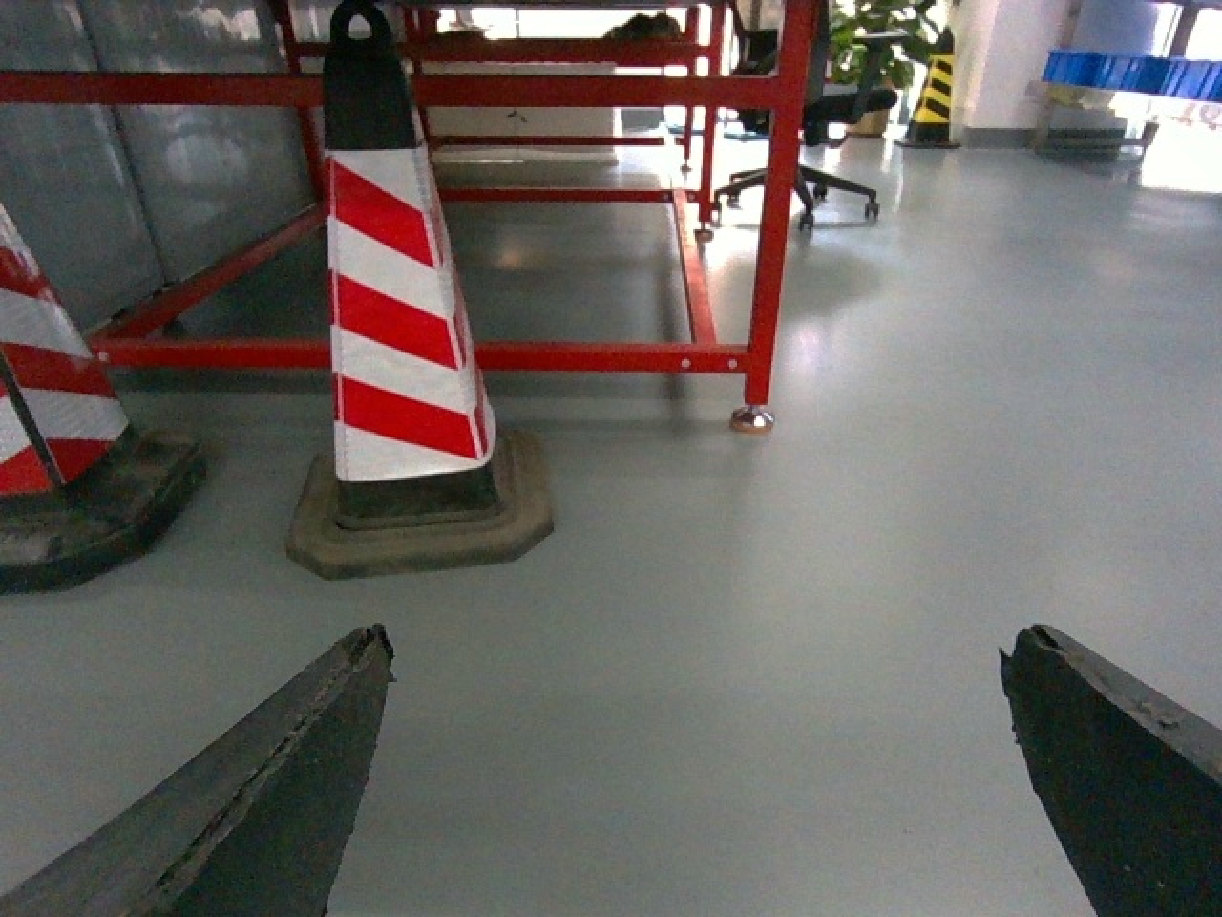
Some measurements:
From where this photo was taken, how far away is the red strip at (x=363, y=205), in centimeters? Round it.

92 centimeters

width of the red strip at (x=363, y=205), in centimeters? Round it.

6 centimeters

